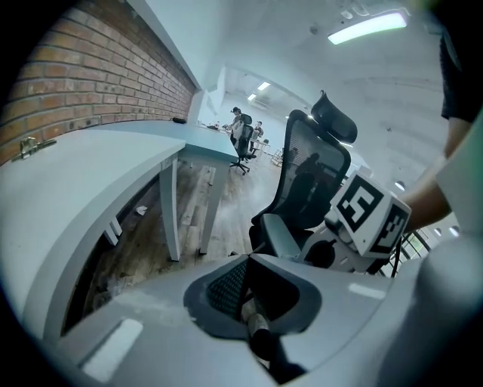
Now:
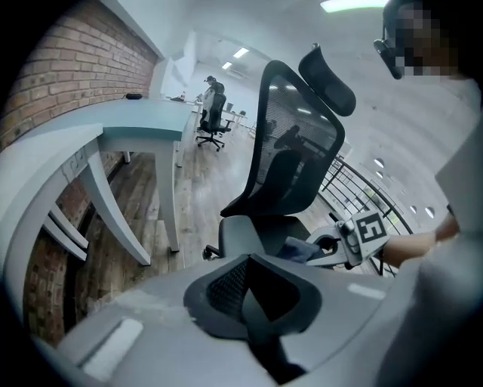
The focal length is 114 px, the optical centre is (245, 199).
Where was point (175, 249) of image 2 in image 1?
[203, 251]
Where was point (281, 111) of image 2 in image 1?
[299, 147]
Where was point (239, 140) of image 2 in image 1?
[262, 166]
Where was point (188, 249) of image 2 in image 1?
[214, 254]
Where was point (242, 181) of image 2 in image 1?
[265, 201]
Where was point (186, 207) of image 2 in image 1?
[215, 219]
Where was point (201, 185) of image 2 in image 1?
[229, 202]
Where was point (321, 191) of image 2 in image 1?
hidden
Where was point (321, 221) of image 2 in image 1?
hidden
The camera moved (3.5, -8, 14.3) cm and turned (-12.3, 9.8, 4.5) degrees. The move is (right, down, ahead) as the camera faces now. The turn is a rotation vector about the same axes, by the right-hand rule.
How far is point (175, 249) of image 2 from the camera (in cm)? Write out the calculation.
Match in image 1: (203, 251)
Lens distortion: too large to triangulate
Estimated depth ≈ 64.3 cm
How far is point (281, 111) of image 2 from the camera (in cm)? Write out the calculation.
Match in image 1: (299, 147)
Lens distortion: too large to triangulate
Estimated depth ≈ 27.9 cm
